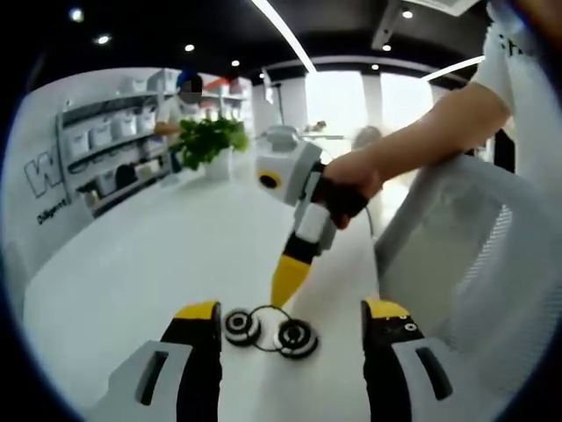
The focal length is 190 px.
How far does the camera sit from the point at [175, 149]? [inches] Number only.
27.3

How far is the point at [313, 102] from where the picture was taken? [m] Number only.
4.434

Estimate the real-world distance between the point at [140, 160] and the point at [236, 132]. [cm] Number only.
240.0

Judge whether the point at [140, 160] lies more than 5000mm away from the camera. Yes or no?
no

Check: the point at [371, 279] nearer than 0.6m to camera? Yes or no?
yes

